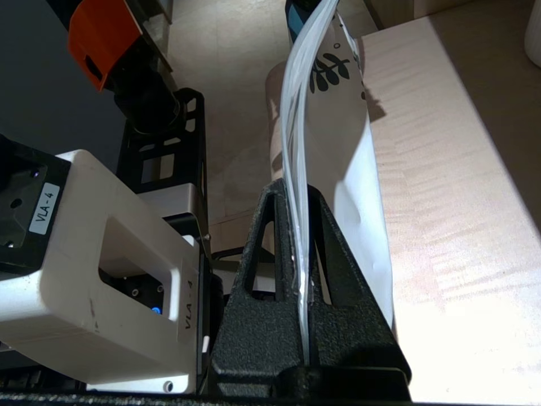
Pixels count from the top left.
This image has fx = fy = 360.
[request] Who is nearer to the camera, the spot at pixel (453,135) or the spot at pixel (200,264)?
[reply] the spot at pixel (453,135)
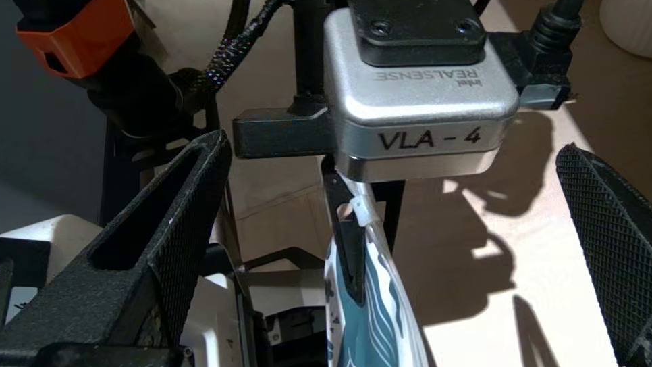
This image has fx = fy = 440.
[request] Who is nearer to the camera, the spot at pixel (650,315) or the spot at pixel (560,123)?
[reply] the spot at pixel (650,315)
